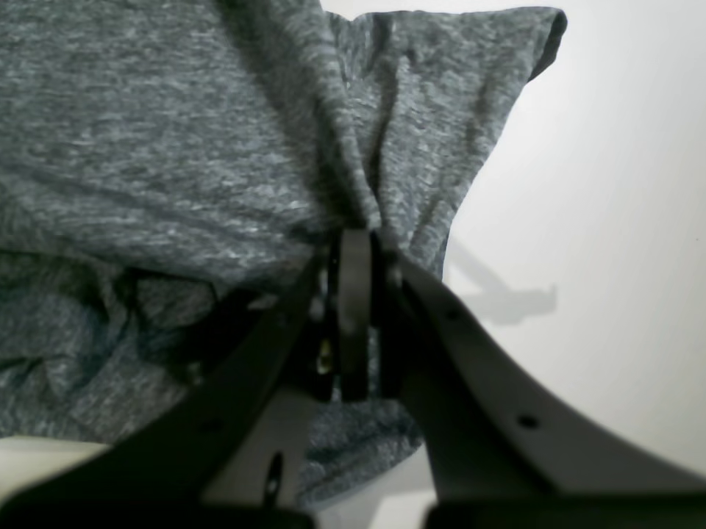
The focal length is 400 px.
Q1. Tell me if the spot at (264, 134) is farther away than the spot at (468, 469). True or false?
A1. True.

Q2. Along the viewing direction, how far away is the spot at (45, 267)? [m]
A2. 0.134 m.

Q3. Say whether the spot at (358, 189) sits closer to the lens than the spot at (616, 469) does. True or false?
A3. False.

